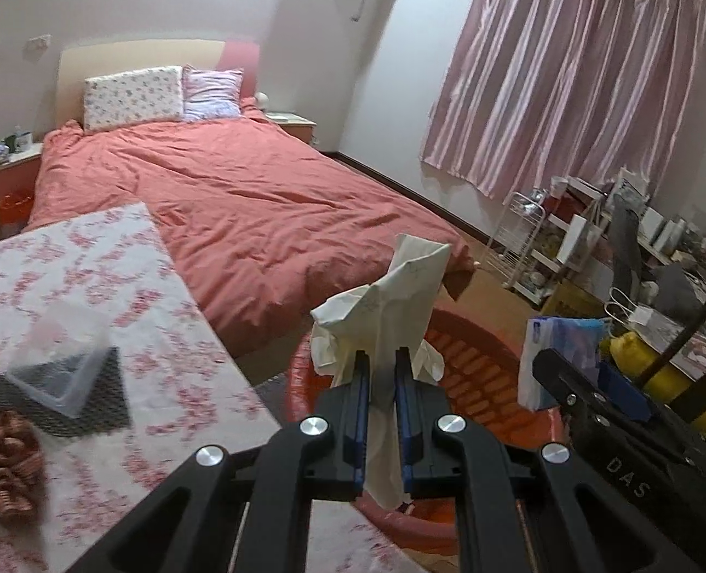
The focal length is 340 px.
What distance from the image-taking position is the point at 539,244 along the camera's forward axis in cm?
179.3

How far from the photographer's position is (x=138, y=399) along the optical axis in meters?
0.204

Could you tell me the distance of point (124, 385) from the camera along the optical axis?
0.678ft

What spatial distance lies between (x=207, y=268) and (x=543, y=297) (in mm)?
1801

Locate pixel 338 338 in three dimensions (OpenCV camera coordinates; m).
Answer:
(-0.005, 0.018, 0.116)

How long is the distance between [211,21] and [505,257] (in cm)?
265.9

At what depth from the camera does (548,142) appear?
68.09 inches

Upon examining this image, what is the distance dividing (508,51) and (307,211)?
6.468 ft

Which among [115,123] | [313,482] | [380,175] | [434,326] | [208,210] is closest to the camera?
[313,482]

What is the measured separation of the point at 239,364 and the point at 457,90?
2.394 metres

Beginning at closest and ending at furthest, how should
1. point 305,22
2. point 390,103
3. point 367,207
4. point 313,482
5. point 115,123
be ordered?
point 313,482 < point 367,207 < point 115,123 < point 305,22 < point 390,103

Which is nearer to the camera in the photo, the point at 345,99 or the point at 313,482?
the point at 313,482

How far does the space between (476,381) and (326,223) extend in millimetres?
726

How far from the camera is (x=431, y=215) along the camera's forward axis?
1.299 meters

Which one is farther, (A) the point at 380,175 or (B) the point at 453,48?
(A) the point at 380,175

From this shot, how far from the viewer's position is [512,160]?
6.464ft

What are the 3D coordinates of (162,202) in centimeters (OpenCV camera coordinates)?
(-61.0, -26.1, 92.3)

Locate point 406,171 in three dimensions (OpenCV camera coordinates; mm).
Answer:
(441, -978, 2724)

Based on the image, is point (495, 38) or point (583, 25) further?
point (495, 38)

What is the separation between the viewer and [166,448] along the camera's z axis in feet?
0.600

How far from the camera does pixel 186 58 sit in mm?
1621

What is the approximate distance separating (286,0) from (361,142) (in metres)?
1.506

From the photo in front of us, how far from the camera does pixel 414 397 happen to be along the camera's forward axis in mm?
88
